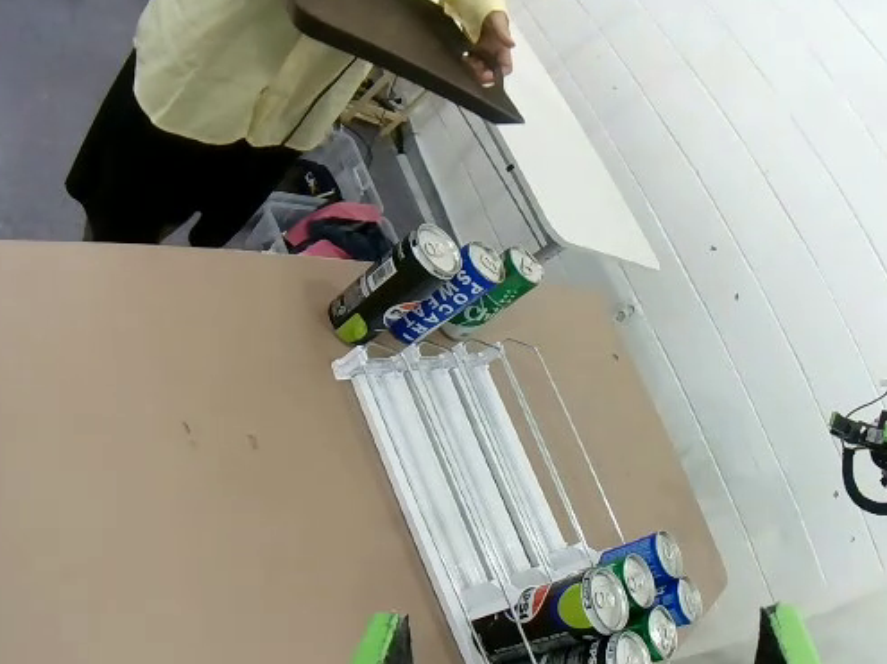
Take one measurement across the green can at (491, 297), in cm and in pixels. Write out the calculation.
True span ≈ 13.4 cm
Edges: (452, 336), (533, 256)
Span in the image = √((533 - 452)² + (336 - 256)²) = 114 px
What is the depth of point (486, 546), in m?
0.637
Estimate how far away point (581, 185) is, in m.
1.382
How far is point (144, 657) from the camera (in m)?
0.361
